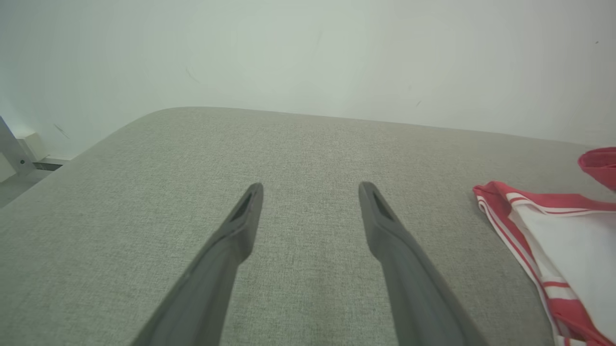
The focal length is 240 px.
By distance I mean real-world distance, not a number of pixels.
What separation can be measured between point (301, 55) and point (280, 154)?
1.173 ft

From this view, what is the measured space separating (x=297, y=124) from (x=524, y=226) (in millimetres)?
317

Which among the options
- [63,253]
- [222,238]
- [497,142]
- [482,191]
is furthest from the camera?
[497,142]

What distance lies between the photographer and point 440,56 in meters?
0.539

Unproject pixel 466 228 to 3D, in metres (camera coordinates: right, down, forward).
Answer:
(0.154, 0.046, 0.224)

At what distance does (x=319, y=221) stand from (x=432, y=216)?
0.377 ft

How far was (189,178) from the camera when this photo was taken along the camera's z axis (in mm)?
261

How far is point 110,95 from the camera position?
612 millimetres

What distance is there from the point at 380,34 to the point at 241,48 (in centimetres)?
32.1

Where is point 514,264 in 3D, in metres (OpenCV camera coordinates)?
(0.181, 0.072, 0.199)

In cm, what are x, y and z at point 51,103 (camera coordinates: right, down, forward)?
(-73.6, -22.6, 62.7)

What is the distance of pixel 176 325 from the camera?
5.3cm

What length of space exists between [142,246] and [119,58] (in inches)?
23.98

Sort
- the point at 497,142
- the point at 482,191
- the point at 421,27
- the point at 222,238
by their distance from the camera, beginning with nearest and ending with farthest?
the point at 222,238, the point at 482,191, the point at 497,142, the point at 421,27

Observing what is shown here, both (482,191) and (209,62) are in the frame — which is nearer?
(482,191)

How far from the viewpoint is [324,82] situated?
582 mm

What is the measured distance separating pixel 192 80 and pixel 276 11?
266 millimetres

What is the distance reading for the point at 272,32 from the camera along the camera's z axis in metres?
0.523

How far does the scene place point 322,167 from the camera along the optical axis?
0.934ft

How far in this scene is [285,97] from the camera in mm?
605

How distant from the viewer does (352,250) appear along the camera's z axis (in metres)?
0.200

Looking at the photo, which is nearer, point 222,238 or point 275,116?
point 222,238

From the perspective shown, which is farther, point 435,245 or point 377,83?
point 377,83
